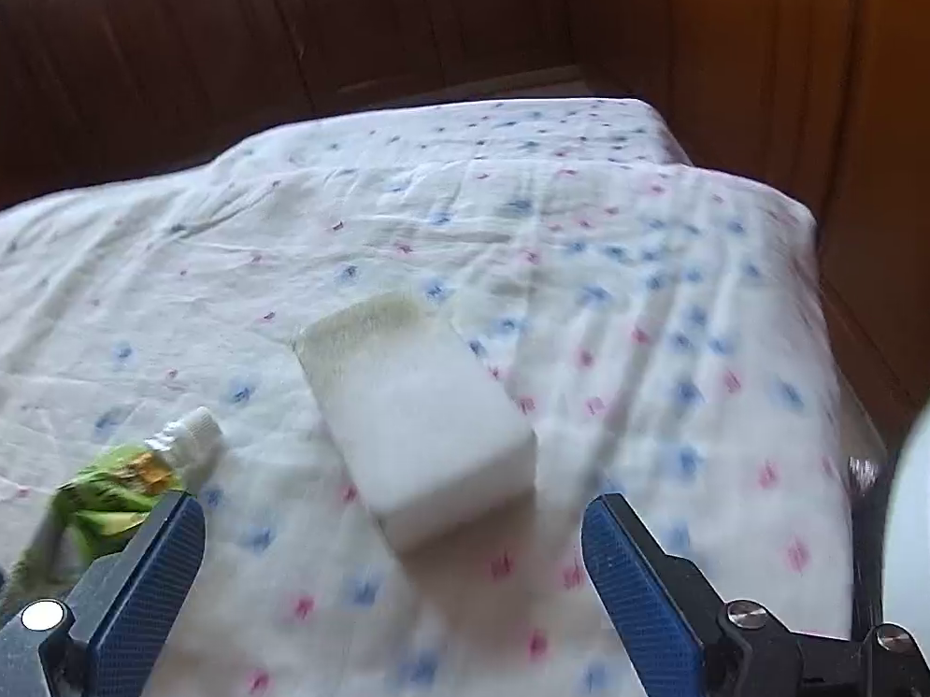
- I'm wondering whether the white block is less wide than 6.8 centimeters. Reply YES or NO.
- YES
- Say the depth of the white block. Use a full sentence.
- Seen from the camera, the white block lies at a depth of 15.6 centimeters.
- how far is the white block seen at (x=424, y=422) from the pouch seen at (x=107, y=506) in real life
Use a full sentence.
- The pouch and the white block are 11.0 centimeters apart.
